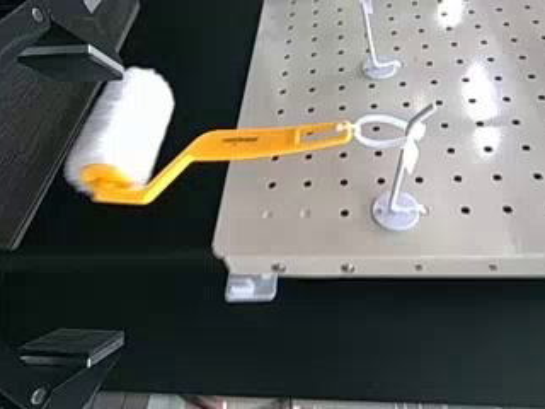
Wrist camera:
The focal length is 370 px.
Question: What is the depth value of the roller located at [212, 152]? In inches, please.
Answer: About 8.5 in

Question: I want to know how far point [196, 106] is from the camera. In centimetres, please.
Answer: About 49.2 cm

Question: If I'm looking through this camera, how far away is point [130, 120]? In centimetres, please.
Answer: About 21.7 cm

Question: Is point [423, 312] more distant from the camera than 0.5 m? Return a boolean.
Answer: False

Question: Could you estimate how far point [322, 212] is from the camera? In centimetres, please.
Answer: About 27.6 cm

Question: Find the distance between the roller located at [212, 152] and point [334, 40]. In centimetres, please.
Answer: About 26.0 cm

